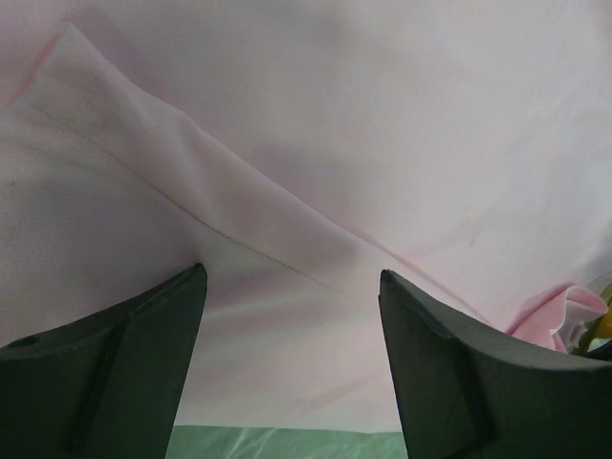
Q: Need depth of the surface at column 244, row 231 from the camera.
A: Roughly 156 millimeters.
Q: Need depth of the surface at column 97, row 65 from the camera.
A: Roughly 108 millimeters.
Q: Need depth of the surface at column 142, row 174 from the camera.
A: Roughly 127 millimeters.
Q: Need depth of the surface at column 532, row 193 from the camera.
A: Roughly 270 millimeters.
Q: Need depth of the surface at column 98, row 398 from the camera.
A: Roughly 76 millimeters.
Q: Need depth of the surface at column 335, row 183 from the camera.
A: Roughly 172 millimeters.
